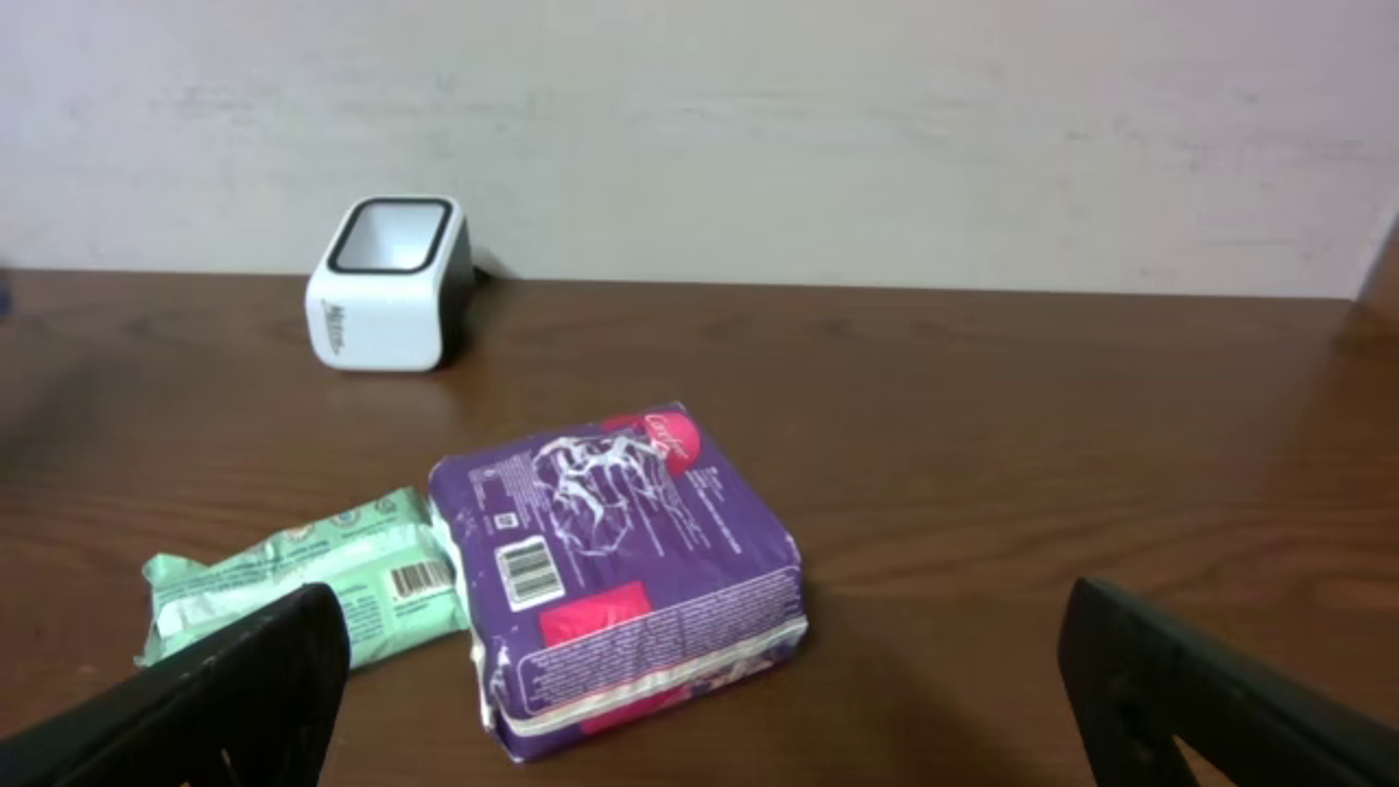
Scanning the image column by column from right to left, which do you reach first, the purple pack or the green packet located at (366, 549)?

the purple pack

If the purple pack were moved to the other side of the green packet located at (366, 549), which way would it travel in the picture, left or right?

left

